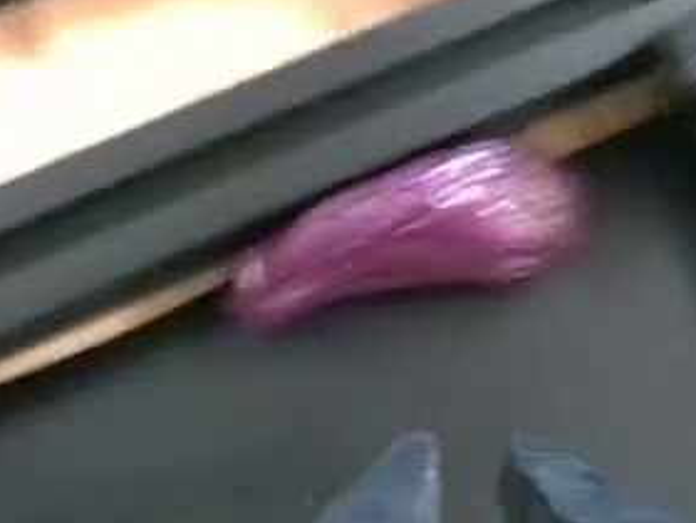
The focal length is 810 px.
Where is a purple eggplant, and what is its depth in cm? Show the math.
Location: (466, 219)
Opposite edges: (237, 264), (580, 195)
Apparent span = sqrt((580 - 237)**2 + (264 - 195)**2) = 350 px
True span ~ 5.5 cm
Distance from the camera = focal length * true span / apparent span = 810 * 5.5 / 350 = 12.7 cm
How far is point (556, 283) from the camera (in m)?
0.14
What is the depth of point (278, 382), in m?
0.13
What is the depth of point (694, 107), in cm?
12.8
